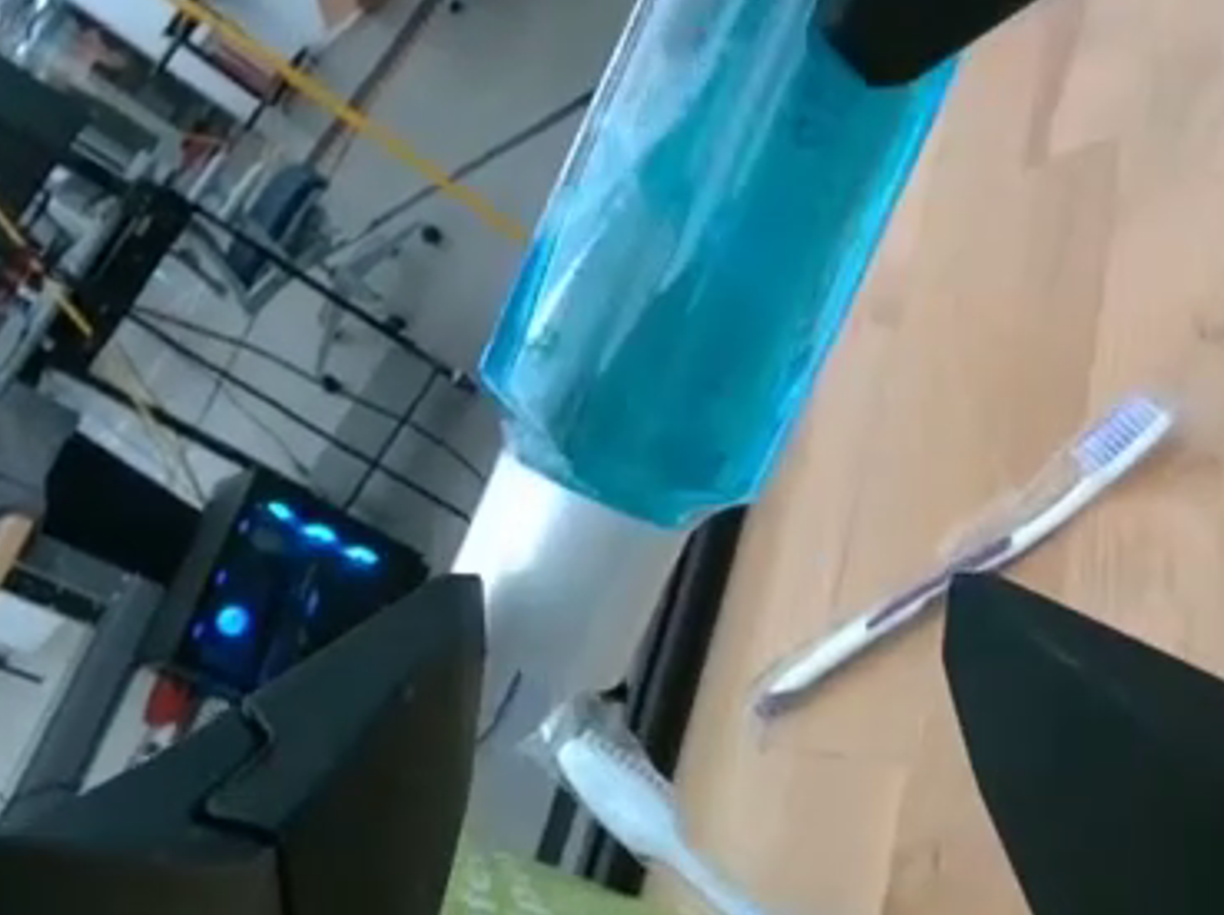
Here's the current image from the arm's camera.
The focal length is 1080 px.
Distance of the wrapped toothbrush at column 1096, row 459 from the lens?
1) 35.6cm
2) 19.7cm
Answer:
1
